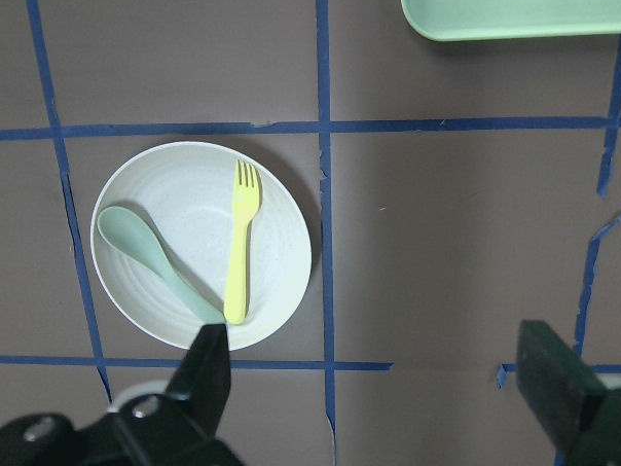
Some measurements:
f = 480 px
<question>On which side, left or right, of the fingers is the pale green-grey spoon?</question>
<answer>With respect to the fingers, the pale green-grey spoon is located on the left.</answer>
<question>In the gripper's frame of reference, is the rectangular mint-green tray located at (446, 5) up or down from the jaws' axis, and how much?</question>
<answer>In the gripper's frame, the vertical correction needed to align with the rectangular mint-green tray located at (446, 5) is 6.1 inches up.</answer>
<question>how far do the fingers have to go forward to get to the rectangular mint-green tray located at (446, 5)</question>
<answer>The axial distance from the jaws to the rectangular mint-green tray is 9.8 inches.</answer>
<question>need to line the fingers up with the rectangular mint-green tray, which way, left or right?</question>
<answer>Horizontally, the rectangular mint-green tray is offset from the gripper to the right.</answer>
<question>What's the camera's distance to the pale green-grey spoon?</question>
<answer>The camera's distance to the pale green-grey spoon comes out to 16.9 inches.</answer>
